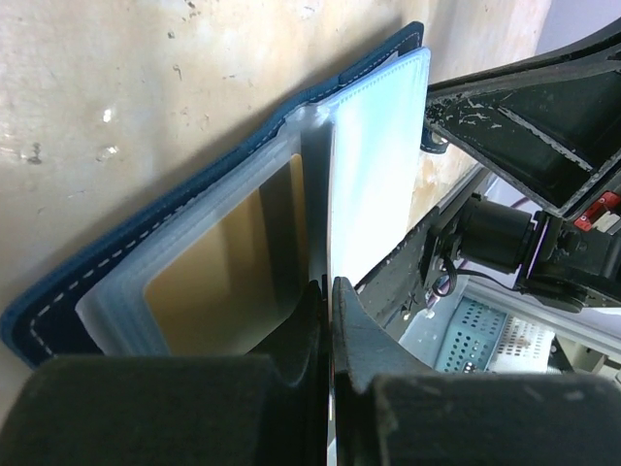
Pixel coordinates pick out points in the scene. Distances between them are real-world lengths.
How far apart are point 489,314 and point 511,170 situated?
24.49 inches

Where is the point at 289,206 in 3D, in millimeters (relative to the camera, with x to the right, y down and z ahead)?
(-6, -8, 124)

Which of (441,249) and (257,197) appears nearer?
(257,197)

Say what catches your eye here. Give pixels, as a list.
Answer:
- clear sleeves [377, 175]

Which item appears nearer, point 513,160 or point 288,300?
point 288,300

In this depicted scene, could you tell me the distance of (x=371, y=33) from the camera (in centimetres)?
14.4

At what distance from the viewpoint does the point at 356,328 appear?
95 millimetres

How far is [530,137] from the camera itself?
0.180m

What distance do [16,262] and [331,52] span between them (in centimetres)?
9.8

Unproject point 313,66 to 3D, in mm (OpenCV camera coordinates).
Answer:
(1, -48, 122)

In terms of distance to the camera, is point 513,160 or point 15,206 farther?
point 513,160

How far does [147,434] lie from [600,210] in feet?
0.645

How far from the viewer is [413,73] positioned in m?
0.153

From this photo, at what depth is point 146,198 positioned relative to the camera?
88mm

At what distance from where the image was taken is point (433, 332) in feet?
1.870

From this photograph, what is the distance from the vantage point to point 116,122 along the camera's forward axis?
0.076 m

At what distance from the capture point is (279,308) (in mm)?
138

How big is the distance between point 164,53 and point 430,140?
0.504 ft
